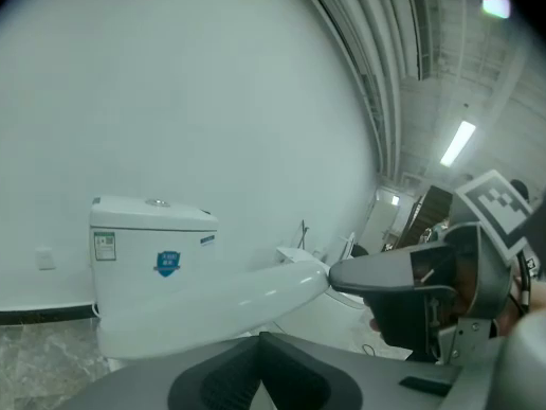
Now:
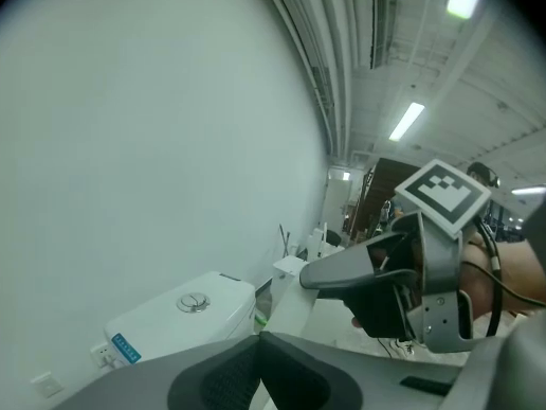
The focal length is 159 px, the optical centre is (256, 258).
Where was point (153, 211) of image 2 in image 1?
[172, 162]
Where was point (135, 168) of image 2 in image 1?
[165, 128]
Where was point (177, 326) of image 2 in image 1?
[134, 207]
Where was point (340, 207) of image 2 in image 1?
[381, 231]
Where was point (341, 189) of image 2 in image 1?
[387, 213]
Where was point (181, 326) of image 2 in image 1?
[136, 208]
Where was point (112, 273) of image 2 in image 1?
[127, 197]
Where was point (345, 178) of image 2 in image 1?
[394, 202]
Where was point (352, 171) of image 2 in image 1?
[402, 195]
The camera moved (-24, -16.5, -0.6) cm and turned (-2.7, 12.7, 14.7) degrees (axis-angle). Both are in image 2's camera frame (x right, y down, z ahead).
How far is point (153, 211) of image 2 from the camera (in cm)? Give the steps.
In image 1: (172, 162)
Lens distortion: too large to triangulate
Depth by eye ≈ 47.4 cm
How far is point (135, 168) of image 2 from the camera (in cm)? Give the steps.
In image 1: (165, 128)
Lens distortion: too large to triangulate
Depth by eye ≈ 37.4 cm
